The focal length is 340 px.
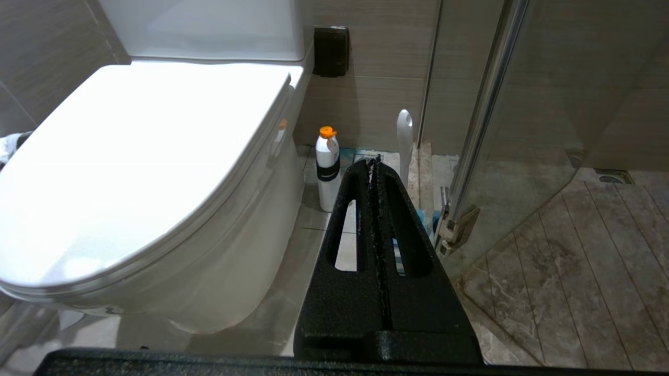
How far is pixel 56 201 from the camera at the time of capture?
0.411m

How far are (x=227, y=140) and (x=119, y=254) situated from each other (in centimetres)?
20.0

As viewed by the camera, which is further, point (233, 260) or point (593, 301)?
point (593, 301)

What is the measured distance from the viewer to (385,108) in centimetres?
96.9

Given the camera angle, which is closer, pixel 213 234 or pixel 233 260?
pixel 213 234

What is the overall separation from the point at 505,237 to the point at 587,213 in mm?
253

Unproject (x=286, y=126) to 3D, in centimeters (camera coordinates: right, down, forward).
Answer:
(-9.3, -11.2, 60.3)

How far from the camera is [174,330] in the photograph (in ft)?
2.319

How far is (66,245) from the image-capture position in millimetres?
367

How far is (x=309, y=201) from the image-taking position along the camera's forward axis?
2.995 ft

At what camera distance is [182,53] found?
0.719 metres

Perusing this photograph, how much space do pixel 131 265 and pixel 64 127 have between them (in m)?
0.319

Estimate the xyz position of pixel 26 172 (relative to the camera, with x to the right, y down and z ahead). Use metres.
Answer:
(-0.427, -0.022, 0.453)

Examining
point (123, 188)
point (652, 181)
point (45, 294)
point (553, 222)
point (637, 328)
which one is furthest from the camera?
point (652, 181)

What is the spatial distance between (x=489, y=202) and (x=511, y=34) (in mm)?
278

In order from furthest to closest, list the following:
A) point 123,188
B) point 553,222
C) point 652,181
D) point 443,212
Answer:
point 652,181
point 553,222
point 443,212
point 123,188

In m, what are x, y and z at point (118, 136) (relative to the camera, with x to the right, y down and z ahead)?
(-0.330, -0.078, 0.498)

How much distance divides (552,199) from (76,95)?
3.493ft

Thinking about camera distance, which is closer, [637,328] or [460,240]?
[460,240]

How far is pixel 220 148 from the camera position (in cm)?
46.7

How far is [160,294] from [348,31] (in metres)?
0.710

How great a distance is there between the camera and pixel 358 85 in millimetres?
930

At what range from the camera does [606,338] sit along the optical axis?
646 mm
